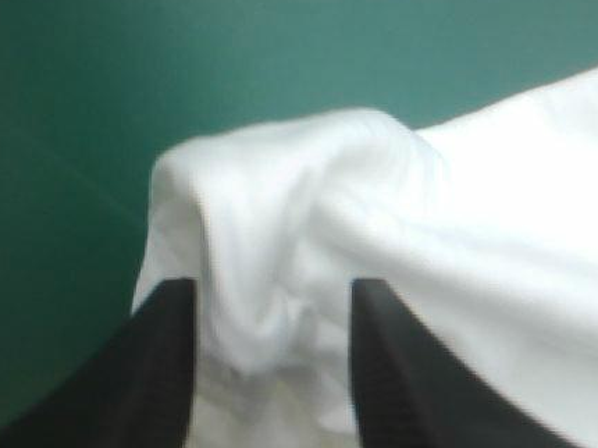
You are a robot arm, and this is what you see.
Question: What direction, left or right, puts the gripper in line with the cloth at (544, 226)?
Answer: right

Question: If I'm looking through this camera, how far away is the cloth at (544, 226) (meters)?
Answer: 0.17

